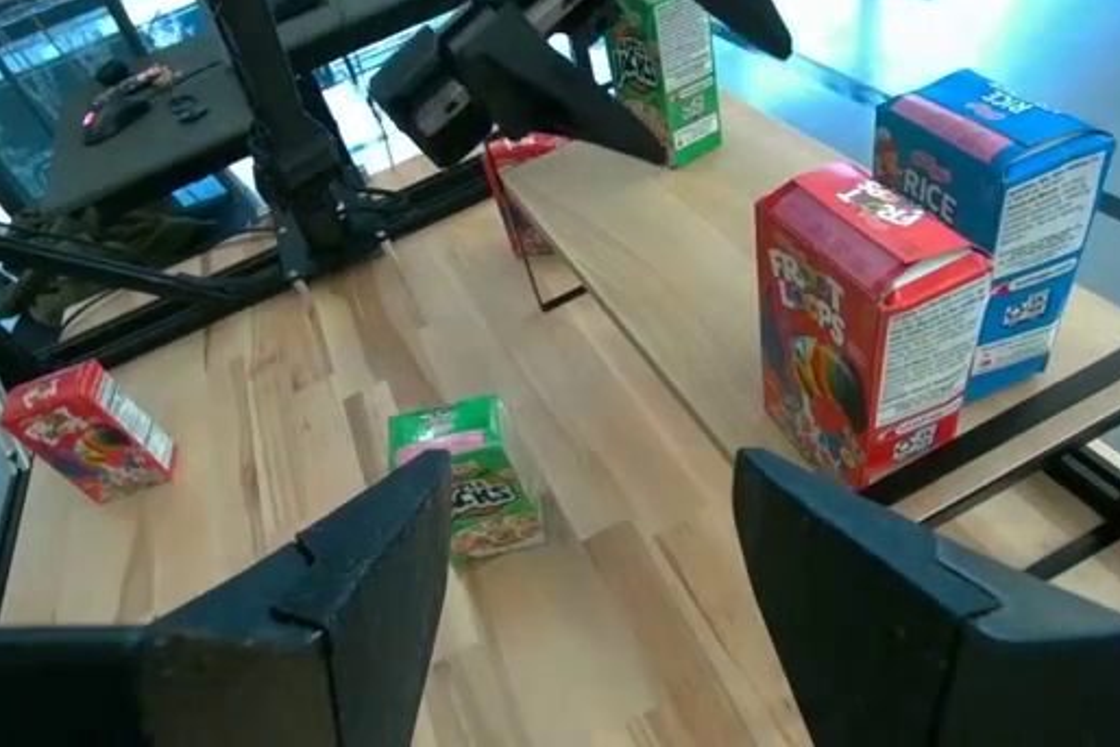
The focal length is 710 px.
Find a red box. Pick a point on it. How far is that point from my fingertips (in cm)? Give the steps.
Where the fingertips would meet: at (601, 477), depth ≈ 10.9 cm
Red box: at (866, 327), depth ≈ 22.5 cm
Forward = object depth − fingertip depth = 22.5 − 10.9 = 11.6 cm
Right of the fingertips ≈ 9.6 cm
Down from the fingertips ≈ -2.8 cm
Straight-line distance = √(forward² + right² + down²) = √(11.6² + 9.6² + (-2.8)²) = 15.3 cm
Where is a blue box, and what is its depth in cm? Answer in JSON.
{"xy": [1003, 177], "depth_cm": 23.6}
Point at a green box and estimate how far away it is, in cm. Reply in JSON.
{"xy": [665, 55], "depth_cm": 45.6}
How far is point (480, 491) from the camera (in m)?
0.44
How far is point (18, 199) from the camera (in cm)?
166.5
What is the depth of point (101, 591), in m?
0.57
